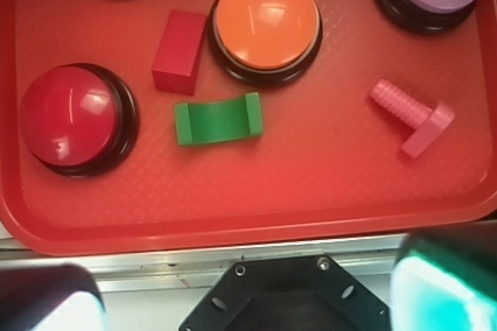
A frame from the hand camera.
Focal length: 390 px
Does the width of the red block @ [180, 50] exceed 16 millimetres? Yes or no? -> yes
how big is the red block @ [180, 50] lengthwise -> It measures roughly 64 millimetres.
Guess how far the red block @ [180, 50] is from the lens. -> Roughly 289 millimetres from the viewpoint.
